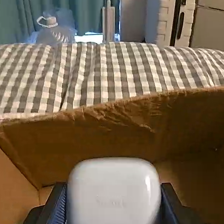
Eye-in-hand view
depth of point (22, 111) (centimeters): 27.0
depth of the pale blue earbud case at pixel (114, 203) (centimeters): 9.5
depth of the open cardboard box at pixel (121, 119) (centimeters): 15.4
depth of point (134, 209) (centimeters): 9.4
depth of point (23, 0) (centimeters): 172.0
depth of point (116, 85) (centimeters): 30.6
